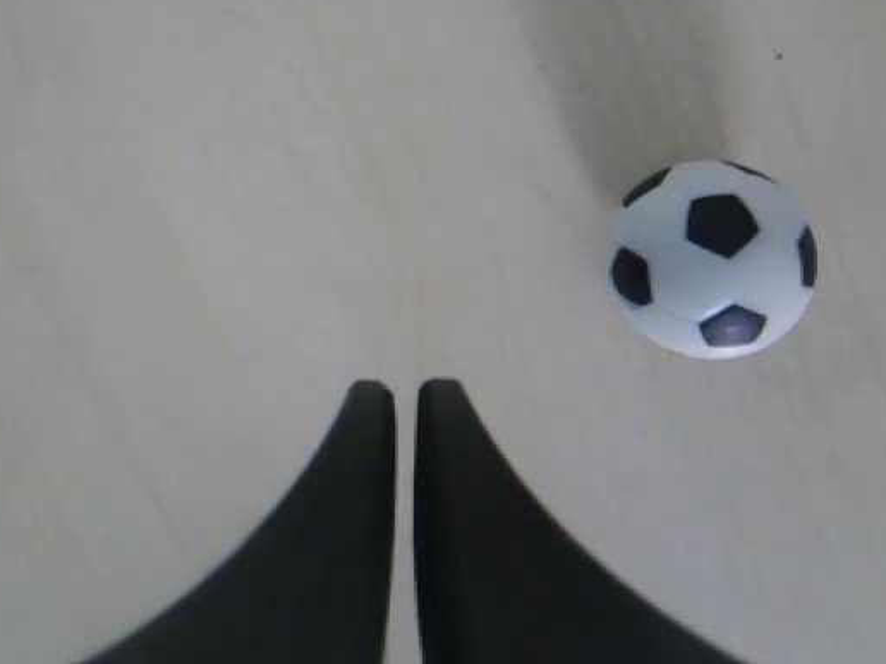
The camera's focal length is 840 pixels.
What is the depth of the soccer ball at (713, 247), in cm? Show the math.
True size ~ 3.3 cm
Edge pixels: (713, 162), (713, 359)
Apparent size = 359 - 162 = 197 px
Distance from the camera = focal length * true size / apparent size = 840 * 3.3 / 197 = 14.1 cm
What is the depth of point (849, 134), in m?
0.159
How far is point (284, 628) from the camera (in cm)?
6.2
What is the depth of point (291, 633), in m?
0.061
